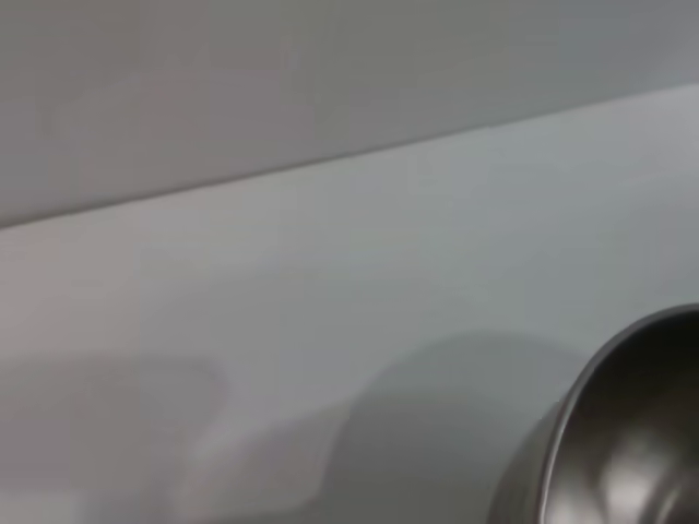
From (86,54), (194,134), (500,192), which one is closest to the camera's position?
(86,54)

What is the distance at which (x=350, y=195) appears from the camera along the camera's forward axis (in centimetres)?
39.4

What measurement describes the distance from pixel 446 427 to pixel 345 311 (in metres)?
0.077

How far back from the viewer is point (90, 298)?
32.5cm

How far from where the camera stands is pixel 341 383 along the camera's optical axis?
1.076 feet

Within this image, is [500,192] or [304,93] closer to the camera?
[304,93]

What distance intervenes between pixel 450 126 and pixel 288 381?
8.15 inches

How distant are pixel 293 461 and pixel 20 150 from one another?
18.7 cm

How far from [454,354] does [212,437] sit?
13.1 centimetres

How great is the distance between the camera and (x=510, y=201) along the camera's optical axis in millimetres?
417

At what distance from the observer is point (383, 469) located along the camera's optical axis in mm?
308

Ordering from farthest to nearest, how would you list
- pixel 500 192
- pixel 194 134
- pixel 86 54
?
pixel 500 192 > pixel 194 134 > pixel 86 54

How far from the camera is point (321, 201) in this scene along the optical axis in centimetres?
38.8

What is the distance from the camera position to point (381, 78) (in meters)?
0.366

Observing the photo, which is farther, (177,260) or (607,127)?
(607,127)

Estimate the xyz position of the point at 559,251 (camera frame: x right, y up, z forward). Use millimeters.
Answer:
(130, 8, 401)

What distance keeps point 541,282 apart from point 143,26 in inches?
9.83

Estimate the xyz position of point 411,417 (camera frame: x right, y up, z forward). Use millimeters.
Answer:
(34, -75, 325)

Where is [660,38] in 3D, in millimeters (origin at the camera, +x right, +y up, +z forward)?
(214, 153, 452)

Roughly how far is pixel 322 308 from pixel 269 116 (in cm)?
10.6

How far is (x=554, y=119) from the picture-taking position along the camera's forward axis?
46.7cm

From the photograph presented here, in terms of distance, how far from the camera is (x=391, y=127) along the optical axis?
1.335 feet

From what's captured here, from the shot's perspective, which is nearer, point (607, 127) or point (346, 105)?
point (346, 105)
